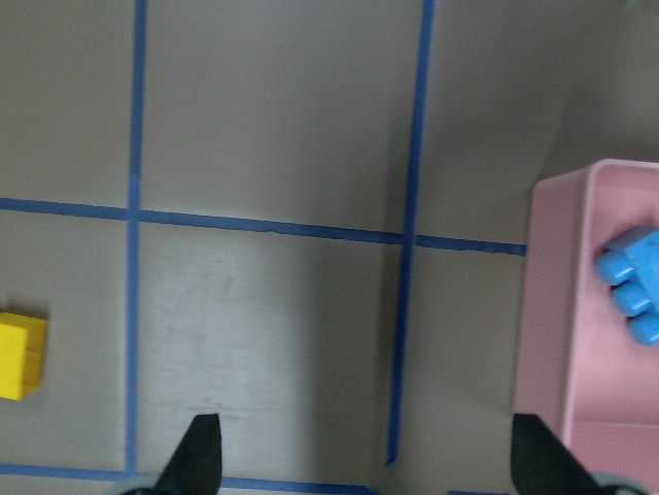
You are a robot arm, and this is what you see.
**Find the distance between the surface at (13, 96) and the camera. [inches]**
15.7 inches

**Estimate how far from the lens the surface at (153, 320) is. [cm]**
42.4 centimeters

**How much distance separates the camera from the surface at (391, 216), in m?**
0.423 meters

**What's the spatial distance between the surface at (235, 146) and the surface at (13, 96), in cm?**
18.9 centimeters

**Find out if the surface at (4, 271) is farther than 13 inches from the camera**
Yes

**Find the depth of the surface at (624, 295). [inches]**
16.2 inches

